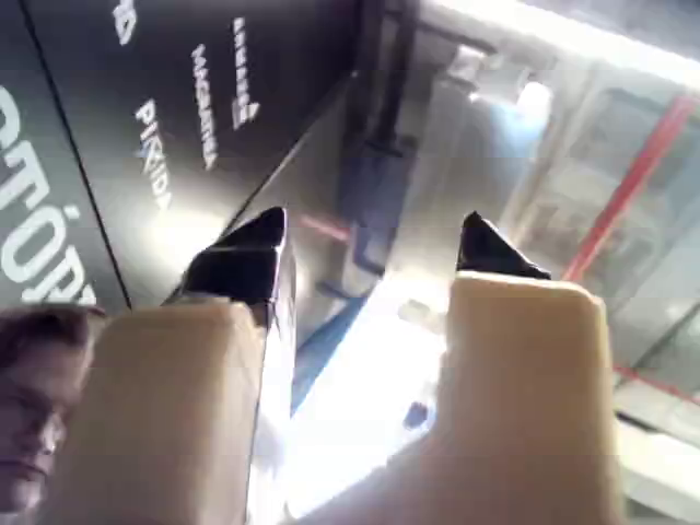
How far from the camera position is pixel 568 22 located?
4.399 feet
